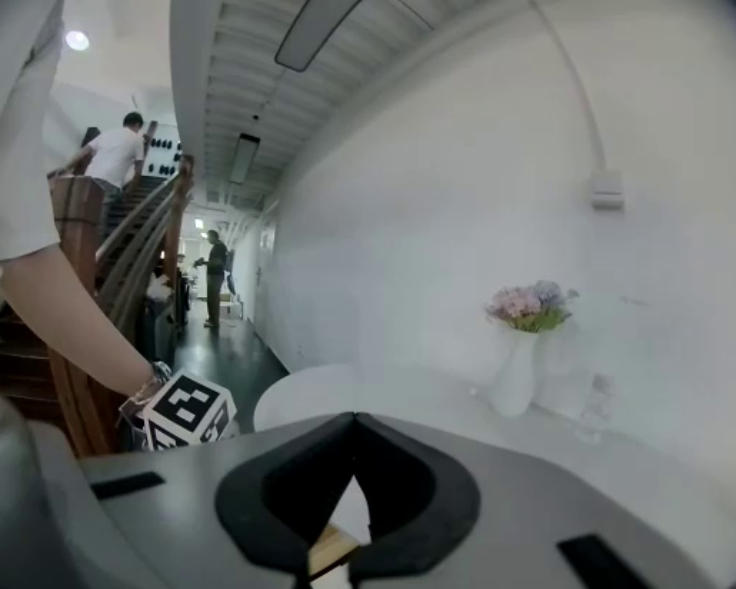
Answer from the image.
> Camera-wise, the point at [335, 338] or the point at [287, 190], which is closer?
point at [335, 338]
> Compute the depth of the point at [353, 325] in camera coordinates. (in meters) Digits only.
1.20
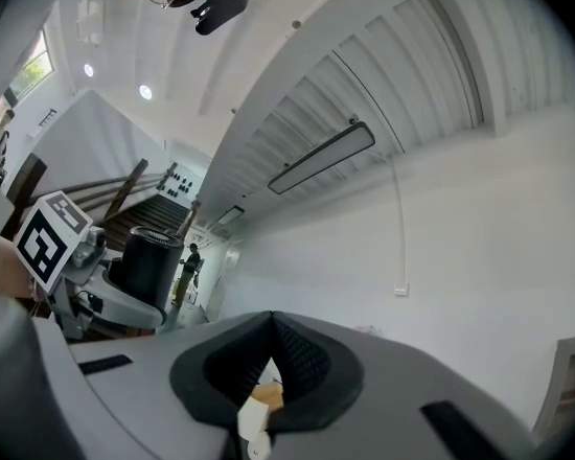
> Camera-wise, the point at [200, 217] or the point at [256, 283], which is closer?
point at [256, 283]
> Compute the depth of the point at [251, 302] in camera coordinates. (in meters) Digits only.
2.24
